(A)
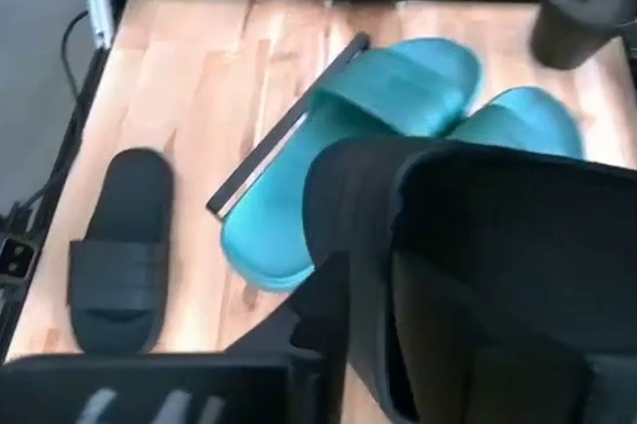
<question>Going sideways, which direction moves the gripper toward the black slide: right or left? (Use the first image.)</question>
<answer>left</answer>
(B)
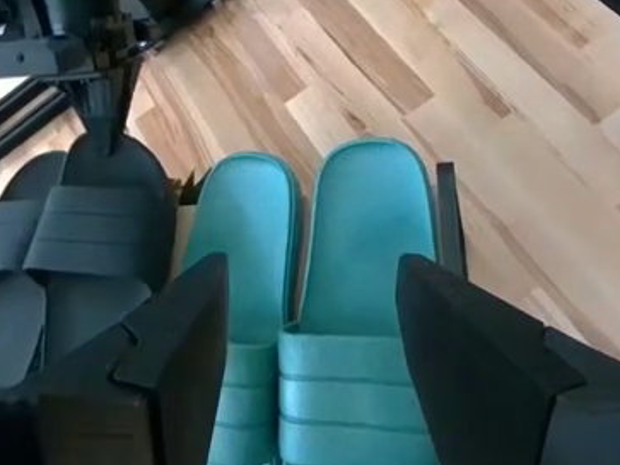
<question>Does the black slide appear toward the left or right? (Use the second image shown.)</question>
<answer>left</answer>
